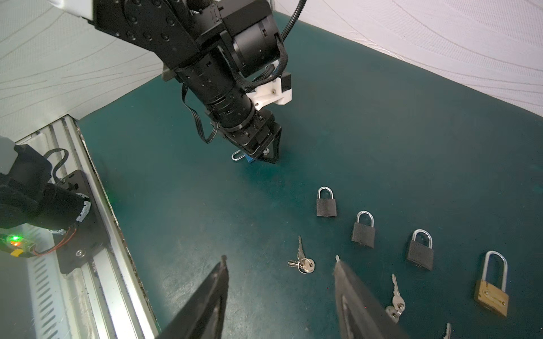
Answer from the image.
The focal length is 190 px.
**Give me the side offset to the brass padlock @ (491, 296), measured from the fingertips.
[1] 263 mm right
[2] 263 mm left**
[1]

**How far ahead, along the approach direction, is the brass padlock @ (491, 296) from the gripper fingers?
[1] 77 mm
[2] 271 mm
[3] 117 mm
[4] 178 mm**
[1]

